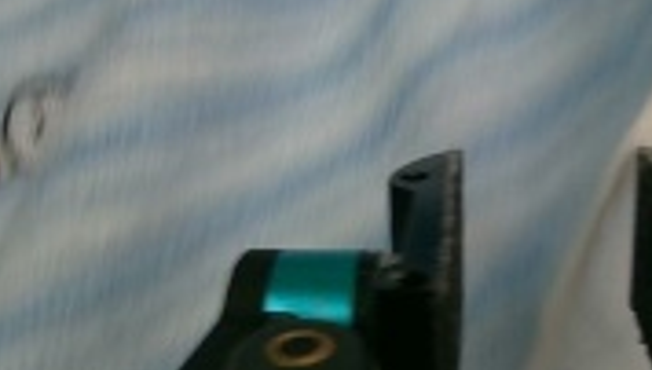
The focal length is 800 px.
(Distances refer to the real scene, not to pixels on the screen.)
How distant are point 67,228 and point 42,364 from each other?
22 millimetres

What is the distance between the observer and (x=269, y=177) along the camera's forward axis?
0.477 feet

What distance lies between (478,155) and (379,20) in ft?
0.141

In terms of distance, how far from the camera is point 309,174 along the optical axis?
0.478 feet

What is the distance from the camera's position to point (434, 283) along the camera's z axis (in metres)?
0.073

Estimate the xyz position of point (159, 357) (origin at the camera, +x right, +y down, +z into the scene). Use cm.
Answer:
(-2.3, 2.5, 12.0)

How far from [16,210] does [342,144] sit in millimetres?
59

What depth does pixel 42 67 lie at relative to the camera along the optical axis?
0.173 meters

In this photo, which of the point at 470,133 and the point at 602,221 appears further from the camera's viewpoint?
the point at 470,133

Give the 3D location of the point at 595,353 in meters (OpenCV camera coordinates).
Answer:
(0.041, 0.026, 0.115)

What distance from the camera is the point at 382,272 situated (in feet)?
0.253

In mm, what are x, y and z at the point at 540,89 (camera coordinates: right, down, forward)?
(39, -17, 140)

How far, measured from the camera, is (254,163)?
0.482ft

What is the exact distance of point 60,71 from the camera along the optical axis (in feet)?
0.560

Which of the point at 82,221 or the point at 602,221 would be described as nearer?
the point at 602,221

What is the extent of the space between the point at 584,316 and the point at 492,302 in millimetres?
17

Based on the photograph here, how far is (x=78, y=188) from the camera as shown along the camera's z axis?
138mm

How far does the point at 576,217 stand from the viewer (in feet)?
0.382

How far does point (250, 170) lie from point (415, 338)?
0.257 ft

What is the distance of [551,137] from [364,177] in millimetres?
34
